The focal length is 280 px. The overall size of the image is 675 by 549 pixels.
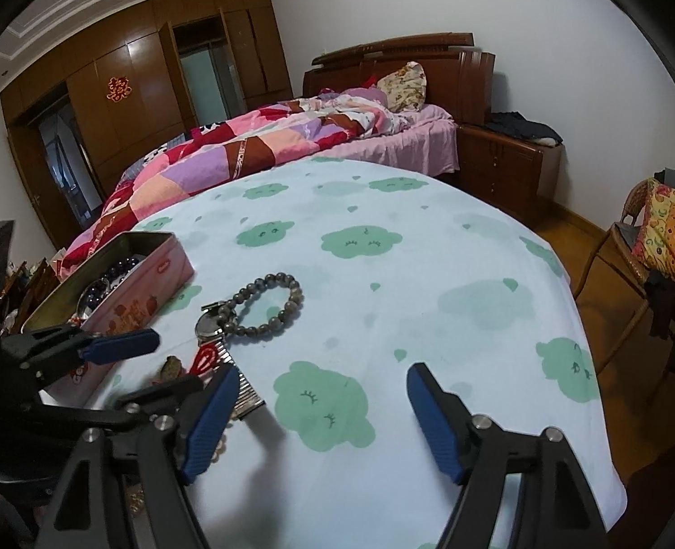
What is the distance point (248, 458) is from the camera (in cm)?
11.2

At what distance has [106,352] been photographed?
0.13 meters

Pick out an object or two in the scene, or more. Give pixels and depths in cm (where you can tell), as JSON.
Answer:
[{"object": "pink tin box", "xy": [145, 285], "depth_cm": 20.4}, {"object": "silver watch", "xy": [215, 330], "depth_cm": 18.0}, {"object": "wooden nightstand", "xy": [505, 168], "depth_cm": 115.2}, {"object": "colourful cushion", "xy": [663, 231]}, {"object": "grey bead bracelet", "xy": [264, 308]}, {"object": "patchwork quilt", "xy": [257, 141], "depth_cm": 98.6}]

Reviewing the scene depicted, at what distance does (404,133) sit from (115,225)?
129.5 cm

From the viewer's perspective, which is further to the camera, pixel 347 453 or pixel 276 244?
pixel 276 244

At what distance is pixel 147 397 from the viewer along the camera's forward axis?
10.0cm

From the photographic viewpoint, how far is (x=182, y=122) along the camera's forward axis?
8.194 feet

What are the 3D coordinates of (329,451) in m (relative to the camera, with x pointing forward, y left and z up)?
(0.111, 0.003, -0.083)

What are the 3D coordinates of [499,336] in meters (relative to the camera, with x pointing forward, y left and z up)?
(0.139, -0.096, -0.034)

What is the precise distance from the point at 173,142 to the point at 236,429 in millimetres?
2252

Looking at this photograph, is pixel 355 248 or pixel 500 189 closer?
pixel 355 248

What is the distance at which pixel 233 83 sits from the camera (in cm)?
265.4

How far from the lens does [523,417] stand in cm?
9.9

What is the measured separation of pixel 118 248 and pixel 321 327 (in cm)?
31.2

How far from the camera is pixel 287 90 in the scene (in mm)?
3019

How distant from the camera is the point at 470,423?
68 mm

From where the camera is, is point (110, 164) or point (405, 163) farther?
point (110, 164)

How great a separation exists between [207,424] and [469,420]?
0.08 meters
